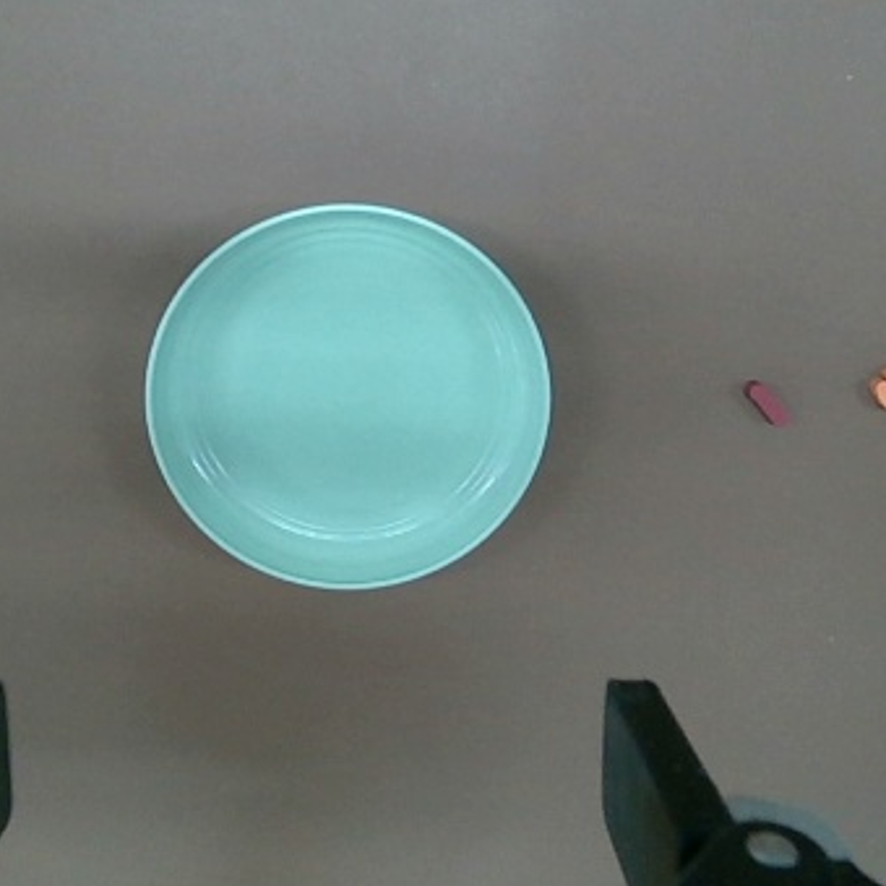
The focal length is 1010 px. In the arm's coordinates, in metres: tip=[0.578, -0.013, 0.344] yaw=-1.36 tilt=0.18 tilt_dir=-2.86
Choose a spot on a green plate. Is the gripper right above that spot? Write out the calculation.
Green plate: at (350, 397)
Spot straight below the gripper: (342, 263)
Offset right in the image ≈ 0.003 m
Offset up in the image ≈ -0.069 m
Image right, in the arm's axes = (cos(yaw), sin(yaw)) = (cos(-1.36), sin(-1.36)) = (0.209, -0.978)
Image up, in the arm's axes = (-sin(yaw), cos(yaw)) = (0.978, 0.209)
Move = offset right · image right + offset up · image up = 0.003 · (0.209, -0.978) + (-0.069) · (0.978, 0.209) = (-0.067, -0.017) m
New position = tip + move = (0.578, -0.013) + (-0.067, -0.017) = (0.511, -0.030) m
Distance to move = √((-0.067)² + (-0.017)²) = 0.069 m
Lined up (within 0.02 m)? 0.069 ≥ 0.02, so no
